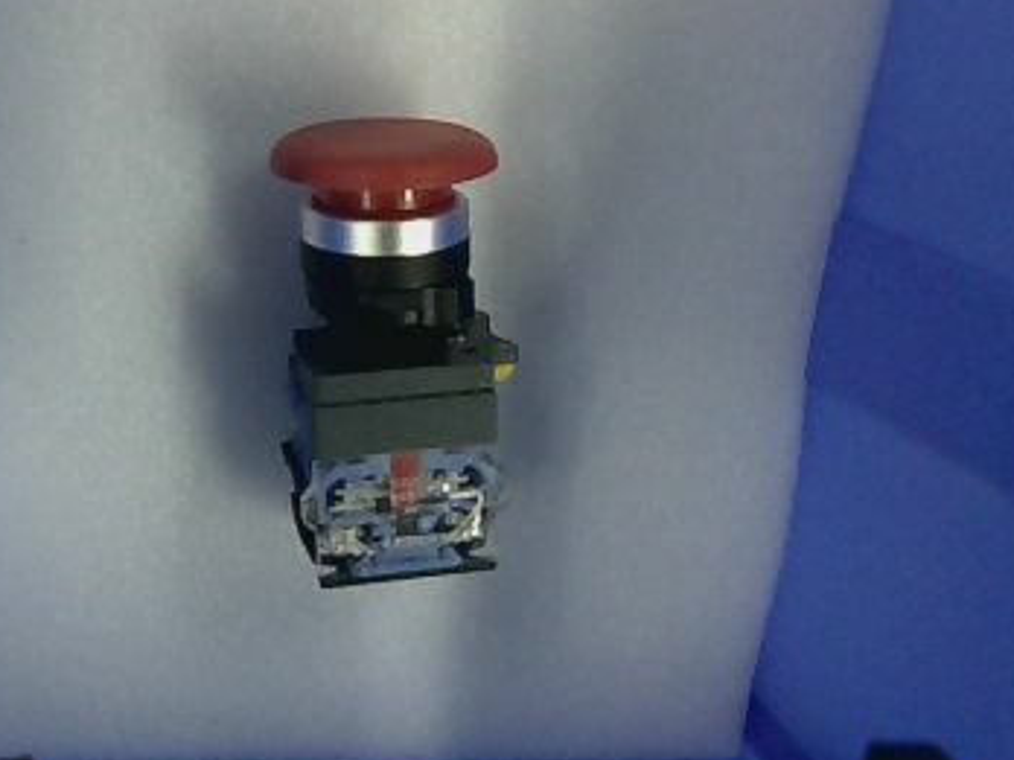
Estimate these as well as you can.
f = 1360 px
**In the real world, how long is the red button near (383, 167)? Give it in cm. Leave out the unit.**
3.7

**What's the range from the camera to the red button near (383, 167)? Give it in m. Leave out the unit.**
0.220

